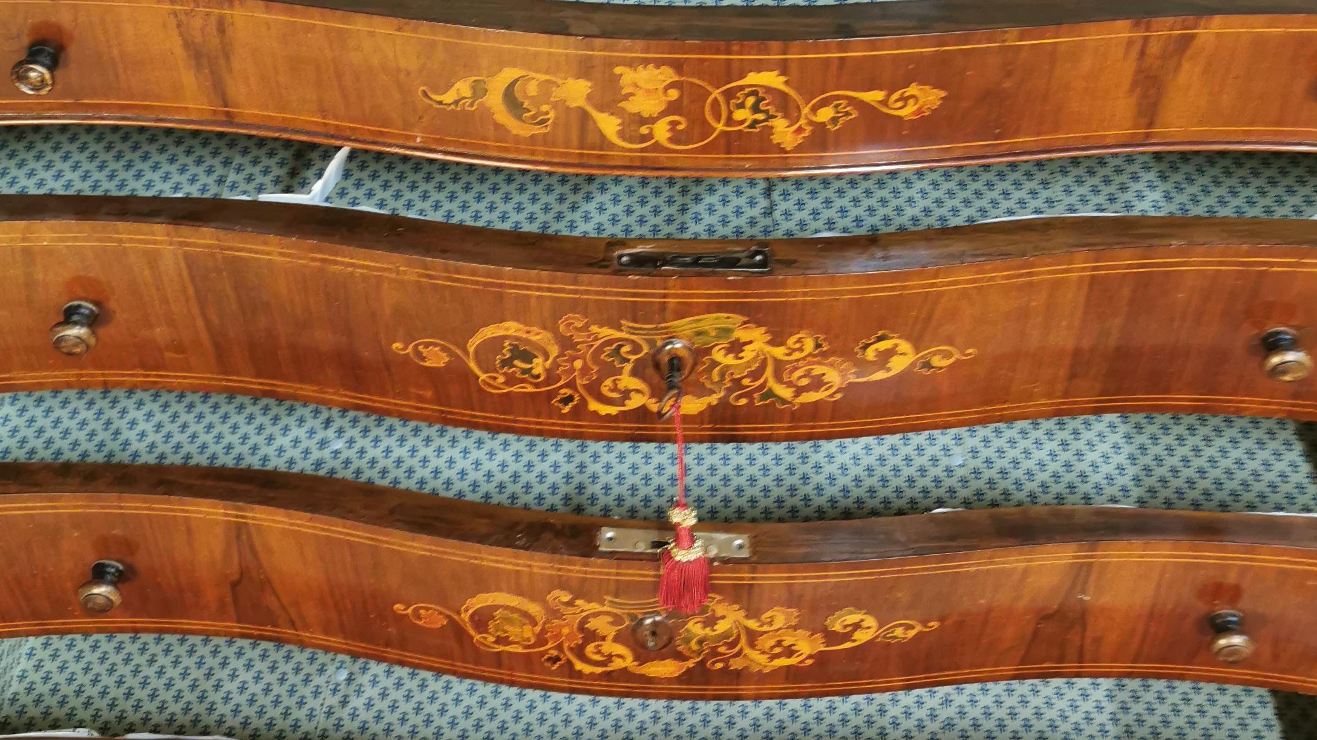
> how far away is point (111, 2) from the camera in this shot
Around 1.637 m.
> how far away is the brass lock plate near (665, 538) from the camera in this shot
Around 1.776 m.
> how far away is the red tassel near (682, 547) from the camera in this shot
Around 1.733 m.
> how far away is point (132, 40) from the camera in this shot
Around 1.657 m.
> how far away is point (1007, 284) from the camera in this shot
Around 1.714 m.
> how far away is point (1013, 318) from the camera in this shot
Around 1.739 m.
